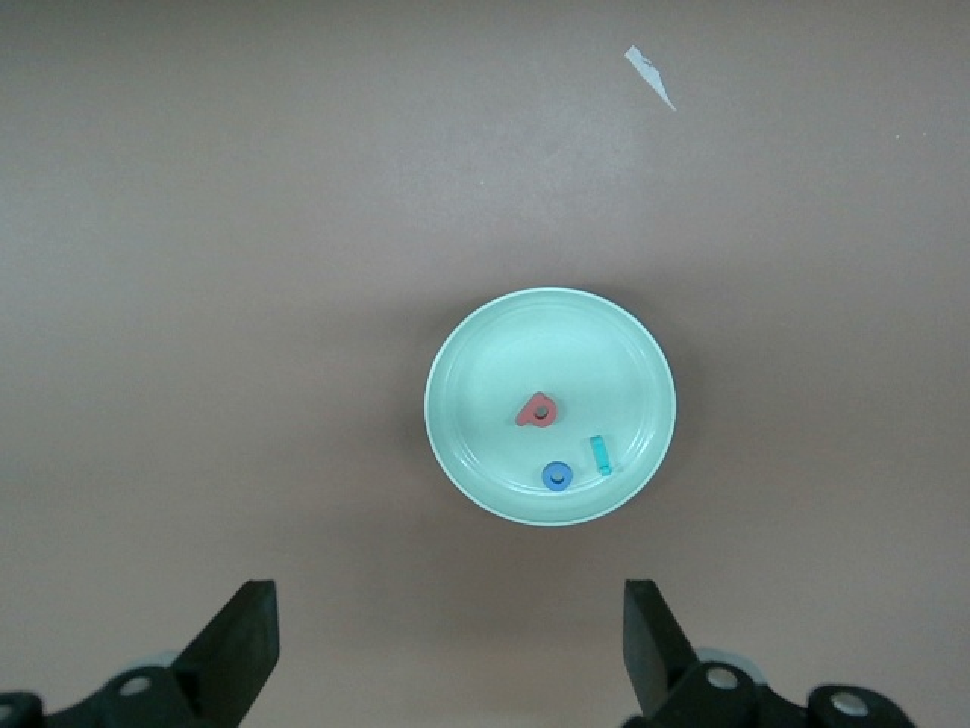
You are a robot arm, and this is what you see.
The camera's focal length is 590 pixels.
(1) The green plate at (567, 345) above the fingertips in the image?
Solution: Yes.
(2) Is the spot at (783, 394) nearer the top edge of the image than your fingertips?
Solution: Yes.
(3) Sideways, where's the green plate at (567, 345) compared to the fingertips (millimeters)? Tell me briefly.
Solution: Around 72 mm right.
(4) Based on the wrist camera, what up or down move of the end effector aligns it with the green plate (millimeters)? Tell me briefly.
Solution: 55 mm up relative to the gripper axis.
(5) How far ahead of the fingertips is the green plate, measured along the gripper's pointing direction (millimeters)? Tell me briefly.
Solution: 315 mm along the approach axis.
